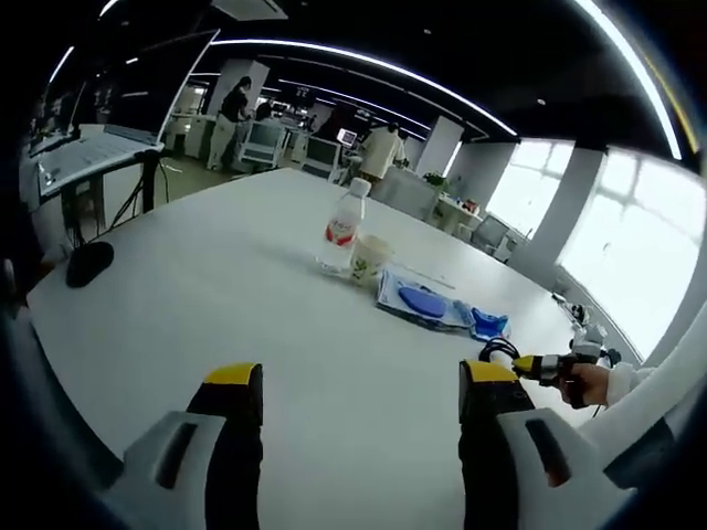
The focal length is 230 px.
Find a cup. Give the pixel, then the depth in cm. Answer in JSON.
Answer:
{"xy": [369, 260], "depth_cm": 40.0}

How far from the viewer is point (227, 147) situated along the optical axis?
285.0 centimetres

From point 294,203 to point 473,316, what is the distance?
569 millimetres

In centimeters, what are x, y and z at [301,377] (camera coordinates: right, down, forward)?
(-6.6, 12.6, 23.0)

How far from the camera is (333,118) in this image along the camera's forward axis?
8.968 ft

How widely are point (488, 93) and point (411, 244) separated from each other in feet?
13.359

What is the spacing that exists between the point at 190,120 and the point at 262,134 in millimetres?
2007

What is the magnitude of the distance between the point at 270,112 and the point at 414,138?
14.040ft

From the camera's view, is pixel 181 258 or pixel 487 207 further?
pixel 487 207

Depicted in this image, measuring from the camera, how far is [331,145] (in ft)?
7.896

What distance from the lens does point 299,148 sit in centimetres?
479.3

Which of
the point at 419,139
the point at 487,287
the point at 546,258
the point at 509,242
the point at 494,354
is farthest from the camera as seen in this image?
the point at 419,139

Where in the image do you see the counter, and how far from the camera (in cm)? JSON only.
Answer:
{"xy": [221, 287], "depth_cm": 28.6}

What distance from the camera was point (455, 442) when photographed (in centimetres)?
20.7

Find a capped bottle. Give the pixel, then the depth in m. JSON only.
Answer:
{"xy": [344, 226], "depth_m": 0.375}

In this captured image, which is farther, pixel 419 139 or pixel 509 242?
pixel 419 139

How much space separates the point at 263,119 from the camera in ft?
7.780

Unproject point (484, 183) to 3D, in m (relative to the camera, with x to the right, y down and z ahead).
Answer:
(2.783, -1.780, 4.523)

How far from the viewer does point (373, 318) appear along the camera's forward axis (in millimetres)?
368

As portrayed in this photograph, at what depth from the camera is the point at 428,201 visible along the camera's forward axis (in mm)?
1665
